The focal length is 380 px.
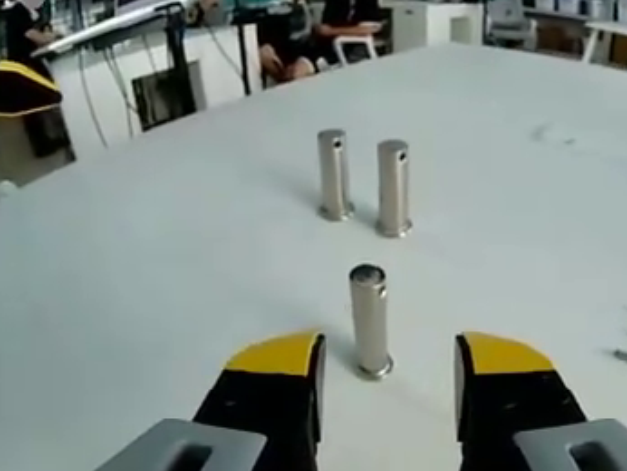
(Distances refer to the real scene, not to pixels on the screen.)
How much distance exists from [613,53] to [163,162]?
4.819 metres

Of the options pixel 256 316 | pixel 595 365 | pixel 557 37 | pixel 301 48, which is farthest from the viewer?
pixel 557 37

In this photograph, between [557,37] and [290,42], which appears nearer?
[290,42]

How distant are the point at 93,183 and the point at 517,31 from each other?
178.05 inches

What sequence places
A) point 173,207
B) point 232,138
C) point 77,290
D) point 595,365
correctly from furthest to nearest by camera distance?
point 232,138 → point 173,207 → point 77,290 → point 595,365

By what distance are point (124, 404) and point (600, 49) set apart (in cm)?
499.4

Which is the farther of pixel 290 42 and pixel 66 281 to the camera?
pixel 290 42

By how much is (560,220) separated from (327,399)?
0.696 feet

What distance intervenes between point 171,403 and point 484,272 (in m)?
0.192

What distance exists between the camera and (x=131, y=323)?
21.6cm

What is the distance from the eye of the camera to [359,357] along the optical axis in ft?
0.552

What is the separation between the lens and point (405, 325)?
0.197 metres

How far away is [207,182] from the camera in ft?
1.180

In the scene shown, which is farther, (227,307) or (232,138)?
(232,138)

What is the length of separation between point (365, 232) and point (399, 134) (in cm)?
18.3

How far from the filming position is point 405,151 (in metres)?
0.228

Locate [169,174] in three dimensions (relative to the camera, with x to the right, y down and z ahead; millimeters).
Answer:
(-153, -58, 381)

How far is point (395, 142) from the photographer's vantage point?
235mm

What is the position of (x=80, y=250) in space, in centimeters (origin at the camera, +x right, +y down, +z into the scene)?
(-19.7, 2.2, 28.2)

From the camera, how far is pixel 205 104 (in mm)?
2026

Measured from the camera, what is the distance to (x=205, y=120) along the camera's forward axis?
0.518 m

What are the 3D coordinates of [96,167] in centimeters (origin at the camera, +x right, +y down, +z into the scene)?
(-27.5, -7.1, 42.2)

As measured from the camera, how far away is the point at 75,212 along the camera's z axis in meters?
0.334
